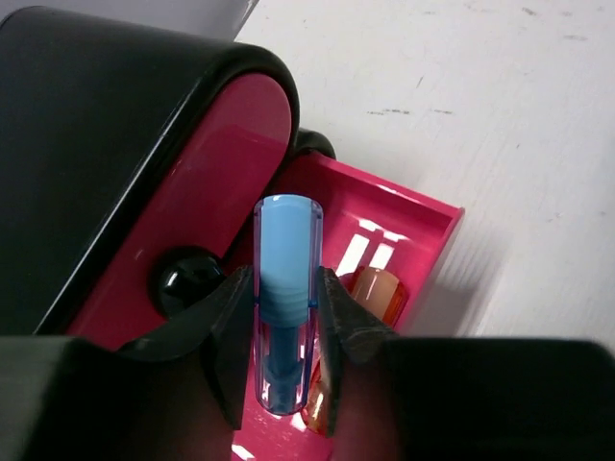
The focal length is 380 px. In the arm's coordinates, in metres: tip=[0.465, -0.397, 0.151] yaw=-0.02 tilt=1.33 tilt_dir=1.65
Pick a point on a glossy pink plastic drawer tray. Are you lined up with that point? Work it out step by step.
Glossy pink plastic drawer tray: at (423, 226)
Spot straight below the gripper: (286, 276)
Offset right in the picture ≈ 0.051 m
Offset up in the picture ≈ 0.037 m
Picture right, in the arm's axes = (cos(yaw), sin(yaw)) = (cos(-0.02), sin(-0.02)) = (1.000, -0.020)
Picture up, in the arm's axes = (-sin(yaw), cos(yaw)) = (0.020, 1.000)
Move = offset right × picture right + offset up × picture up = 0.051 × (1.000, -0.020) + 0.037 × (0.020, 1.000) = (0.052, 0.036) m
Goal = tip + move = (0.465, -0.397) + (0.052, 0.036) = (0.517, -0.361) m
Length of the move = √(0.052² + 0.036²) = 0.063 m
Lined up (within 0.02 m)? 0.063 ≥ 0.02, so no
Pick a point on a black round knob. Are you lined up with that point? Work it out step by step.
Black round knob: at (187, 280)
Spot straight below the gripper: (286, 276)
Offset right in the picture ≈ -0.030 m
Offset up in the picture ≈ -0.005 m
Picture right, in the arm's axes = (cos(yaw), sin(yaw)) = (cos(-0.02), sin(-0.02)) = (1.000, -0.020)
Picture up, in the arm's axes = (-sin(yaw), cos(yaw)) = (0.020, 1.000)
Move = offset right × picture right + offset up × picture up = -0.030 × (1.000, -0.020) + (-0.005) × (0.020, 1.000) = (-0.030, -0.004) m
Goal = tip + move = (0.465, -0.397) + (-0.030, -0.004) = (0.435, -0.401) m
Length of the move = √((-0.030)² + (-0.004)²) = 0.030 m
Lined up (within 0.02 m)? 0.030 ≥ 0.02, so no
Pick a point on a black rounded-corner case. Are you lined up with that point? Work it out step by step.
Black rounded-corner case: at (97, 115)
Spot straight below the gripper: (286, 276)
Offset right in the picture ≈ -0.063 m
Offset up in the picture ≈ 0.061 m
Picture right, in the arm's axes = (cos(yaw), sin(yaw)) = (cos(-0.02), sin(-0.02)) = (1.000, -0.020)
Picture up, in the arm's axes = (-sin(yaw), cos(yaw)) = (0.020, 1.000)
Move = offset right × picture right + offset up × picture up = -0.063 × (1.000, -0.020) + 0.061 × (0.020, 1.000) = (-0.062, 0.062) m
Goal = tip + move = (0.465, -0.397) + (-0.062, 0.062) = (0.403, -0.335) m
Length of the move = √((-0.062)² + 0.062²) = 0.088 m
Lined up (within 0.02 m)? 0.088 ≥ 0.02, so no
